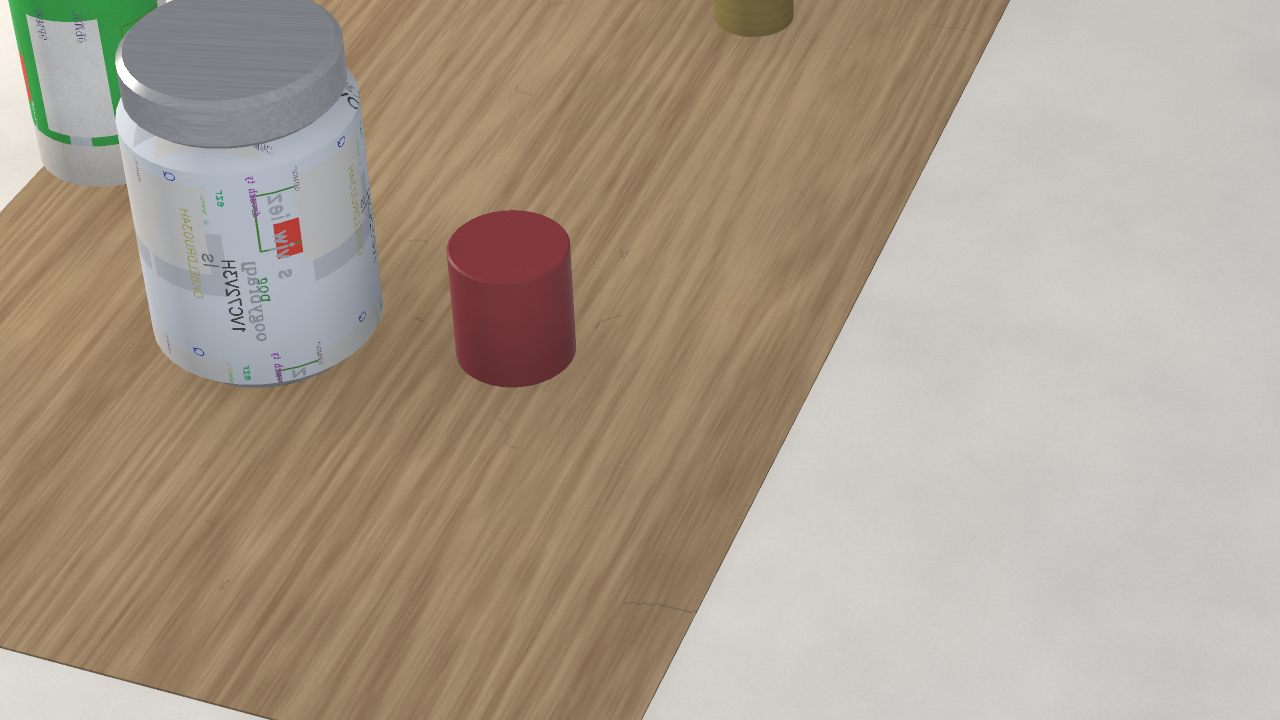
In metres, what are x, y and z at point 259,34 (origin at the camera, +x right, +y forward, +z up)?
(-0.101, 0.730, 0.087)

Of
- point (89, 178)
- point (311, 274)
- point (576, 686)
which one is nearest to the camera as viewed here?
point (576, 686)

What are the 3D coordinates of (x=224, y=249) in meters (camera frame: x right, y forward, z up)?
(-0.111, 0.730, 0.029)

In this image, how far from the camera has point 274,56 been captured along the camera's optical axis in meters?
0.72

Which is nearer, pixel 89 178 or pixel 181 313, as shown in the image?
pixel 181 313

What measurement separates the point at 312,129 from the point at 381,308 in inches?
2.99

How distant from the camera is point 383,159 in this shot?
85.3 cm

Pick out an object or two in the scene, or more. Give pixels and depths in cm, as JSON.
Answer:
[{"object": "cylinder", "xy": [512, 298], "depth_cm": 74.4}]

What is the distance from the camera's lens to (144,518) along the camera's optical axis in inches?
28.60

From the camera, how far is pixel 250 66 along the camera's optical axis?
0.72 m

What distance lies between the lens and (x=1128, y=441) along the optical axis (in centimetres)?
74.0

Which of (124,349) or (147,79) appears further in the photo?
(124,349)

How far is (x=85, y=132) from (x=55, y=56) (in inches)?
1.07

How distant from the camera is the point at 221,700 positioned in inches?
26.51

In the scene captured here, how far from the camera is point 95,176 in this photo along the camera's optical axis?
0.84 m

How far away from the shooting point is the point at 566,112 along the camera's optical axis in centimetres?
87.1

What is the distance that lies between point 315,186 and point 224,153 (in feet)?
0.09

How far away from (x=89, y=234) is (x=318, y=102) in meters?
0.14
